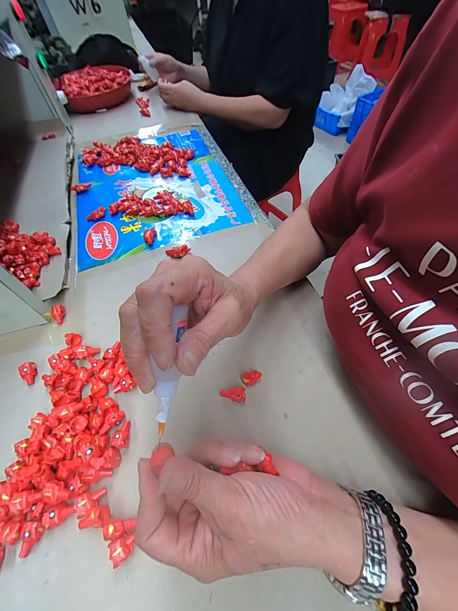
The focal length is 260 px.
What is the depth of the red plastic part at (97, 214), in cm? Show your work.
Edge pixels: (87, 220), (106, 209)
Actual size ≈ 4.0 cm
Size in the image = sqrt((106 - 87)^2 + (220 - 209)^2) = 22 px
Depth = focal length * actual size / size in the image = 260 * 4.0 / 22 = 47.3 cm
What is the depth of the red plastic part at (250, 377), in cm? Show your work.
Edge pixels: (241, 378), (261, 378)
Actual size ≈ 2.2 cm
Size in the image = 261 - 241 = 20 px
Depth = focal length * actual size / size in the image = 260 * 2.2 / 20 = 28.6 cm
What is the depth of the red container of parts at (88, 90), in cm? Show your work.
Edge pixels: (57, 89), (129, 72)
Actual size ≈ 22.6 cm
Size in the image = sqrt((129 - 57)^2 + (89 - 72)^2) = 74 px
Depth = focal length * actual size / size in the image = 260 * 22.6 / 74 = 79.4 cm
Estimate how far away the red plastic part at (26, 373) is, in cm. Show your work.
Edge pixels: (29, 361), (29, 386)
Actual size ≈ 2.9 cm
Size in the image = 386 - 361 = 25 px
Depth = focal length * actual size / size in the image = 260 * 2.9 / 25 = 30.2 cm
